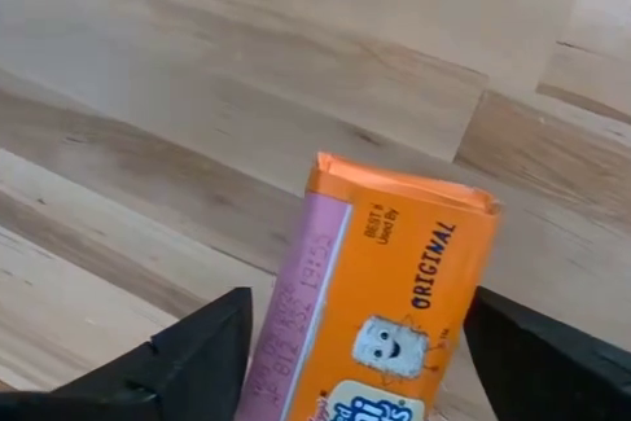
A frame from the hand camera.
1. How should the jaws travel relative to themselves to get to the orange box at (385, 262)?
right 0.2 cm; up 2.0 cm; back 1.9 cm
